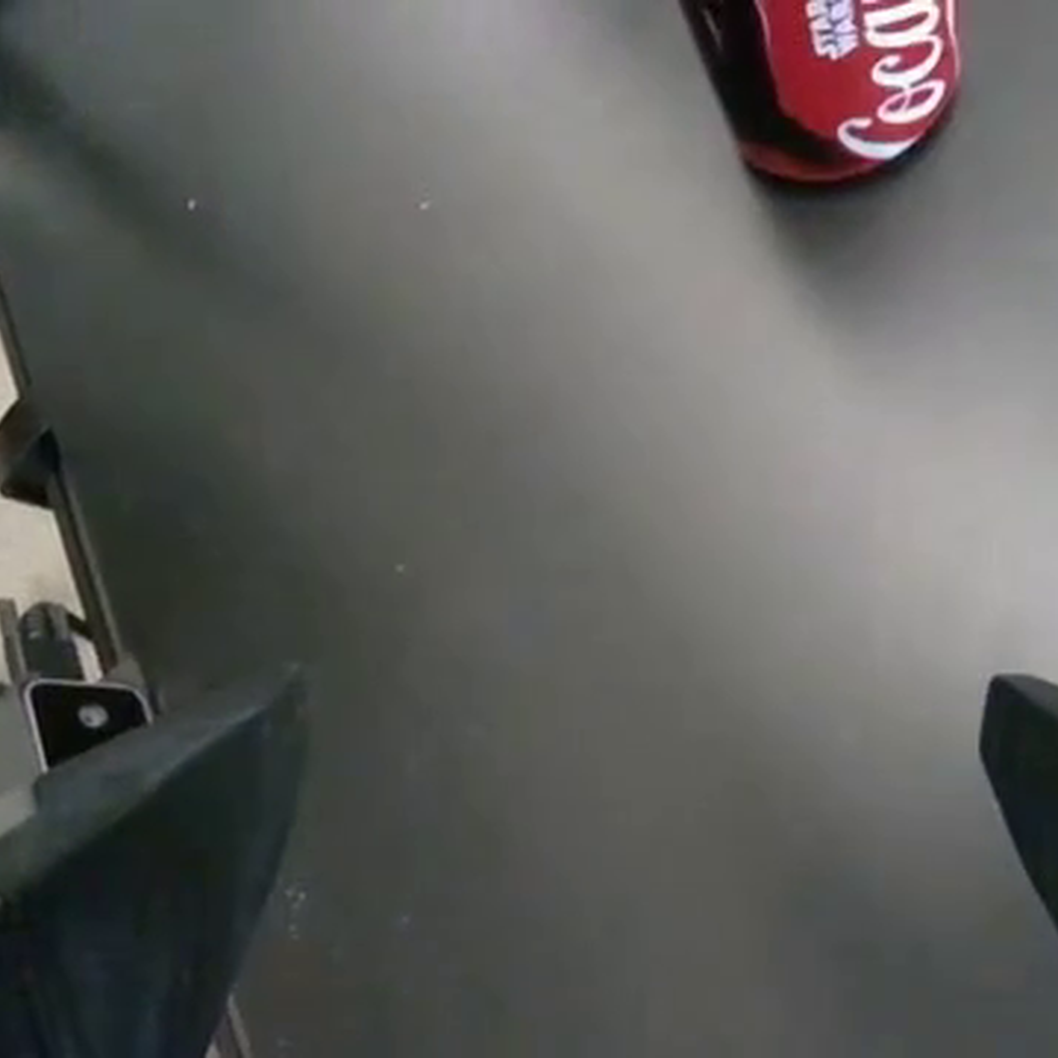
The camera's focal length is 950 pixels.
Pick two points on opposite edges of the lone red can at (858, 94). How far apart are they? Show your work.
Physical span ≈ 6.4 cm
Edge pixels: (718, 94), (956, 94)
Apparent span = 956 - 718 = 238 px
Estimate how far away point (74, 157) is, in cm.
42.8
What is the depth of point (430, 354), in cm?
31.5
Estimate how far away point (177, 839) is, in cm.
7.6
